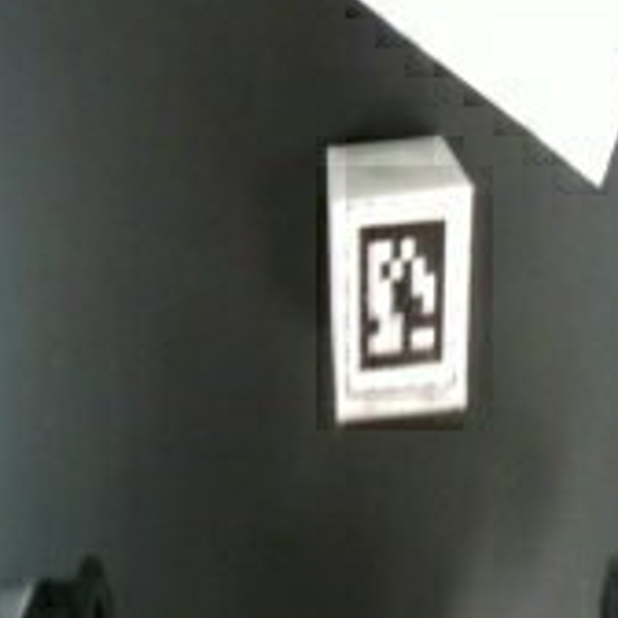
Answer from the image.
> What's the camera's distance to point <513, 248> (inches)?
around 6.4in
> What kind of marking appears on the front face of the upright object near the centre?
It bears a black-and-white, pixelated square-patterned marker resembling a fiducial tag.
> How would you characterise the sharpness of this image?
Soft and low in resolution, with visible compression artefacts.
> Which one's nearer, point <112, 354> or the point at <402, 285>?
the point at <402, 285>
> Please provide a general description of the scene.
A white, box-shaped object with a black-and-white marker on its face rests on a plain dark grey surface. Part of a bright white, flat-looking shape enters from the upper right corner. Dark, blurred shapes, probably parts of the gripper, are visible at the lower left and lower right edges.
